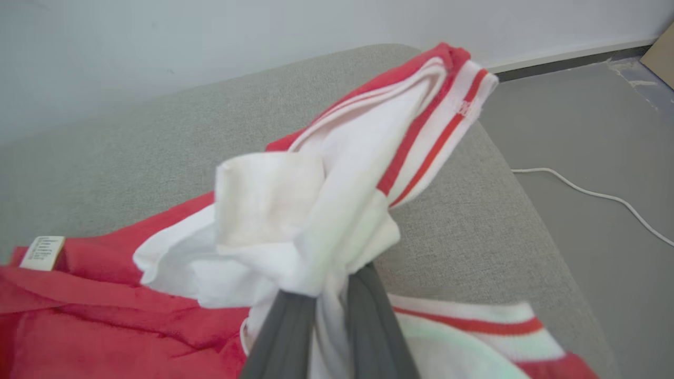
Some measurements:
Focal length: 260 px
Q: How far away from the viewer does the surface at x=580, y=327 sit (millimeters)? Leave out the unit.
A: 190
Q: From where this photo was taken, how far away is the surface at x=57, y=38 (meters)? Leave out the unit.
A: 0.455
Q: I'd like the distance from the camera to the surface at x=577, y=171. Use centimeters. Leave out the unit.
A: 58.9
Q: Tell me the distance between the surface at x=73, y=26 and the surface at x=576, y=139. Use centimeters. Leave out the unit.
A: 111.3
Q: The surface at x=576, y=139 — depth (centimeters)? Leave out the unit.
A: 63.0
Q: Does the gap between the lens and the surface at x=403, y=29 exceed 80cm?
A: Nope
